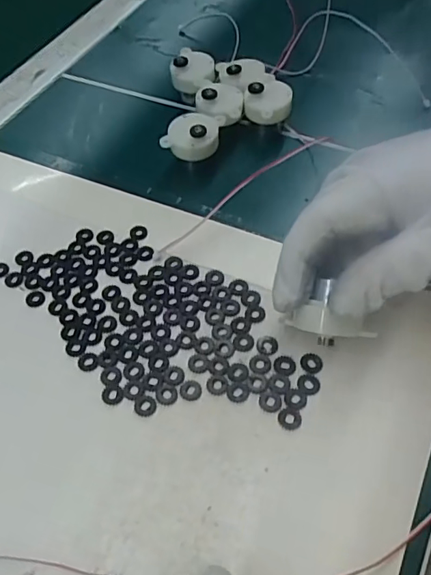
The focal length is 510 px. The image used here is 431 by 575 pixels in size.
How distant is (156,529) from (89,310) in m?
0.119

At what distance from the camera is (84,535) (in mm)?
209

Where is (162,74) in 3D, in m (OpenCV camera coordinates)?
(-0.041, -0.165, 0.397)

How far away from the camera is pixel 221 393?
0.246m

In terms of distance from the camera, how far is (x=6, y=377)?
25.3cm

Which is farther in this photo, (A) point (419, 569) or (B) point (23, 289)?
(B) point (23, 289)

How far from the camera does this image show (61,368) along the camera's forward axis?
255mm

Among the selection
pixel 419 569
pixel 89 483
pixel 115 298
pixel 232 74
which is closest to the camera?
pixel 419 569

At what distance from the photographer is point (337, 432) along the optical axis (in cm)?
23.4

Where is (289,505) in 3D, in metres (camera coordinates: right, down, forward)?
(0.031, 0.093, 0.216)

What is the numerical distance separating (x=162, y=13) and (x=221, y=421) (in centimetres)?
38.1

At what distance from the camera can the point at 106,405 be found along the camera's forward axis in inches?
9.58

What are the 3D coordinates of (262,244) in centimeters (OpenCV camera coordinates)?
(2.8, -2.6, 30.6)

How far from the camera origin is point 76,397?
0.809 ft

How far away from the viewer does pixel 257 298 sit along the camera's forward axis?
27.7 centimetres

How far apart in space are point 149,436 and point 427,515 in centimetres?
12.3

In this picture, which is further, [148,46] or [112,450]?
[148,46]

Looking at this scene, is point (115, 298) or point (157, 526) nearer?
point (157, 526)

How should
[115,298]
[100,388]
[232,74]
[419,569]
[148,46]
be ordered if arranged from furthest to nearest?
[148,46] → [232,74] → [115,298] → [100,388] → [419,569]

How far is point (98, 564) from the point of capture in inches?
7.97

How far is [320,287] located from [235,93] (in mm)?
176

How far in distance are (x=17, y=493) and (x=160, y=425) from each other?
0.070 m

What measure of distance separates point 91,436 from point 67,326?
6.4 cm
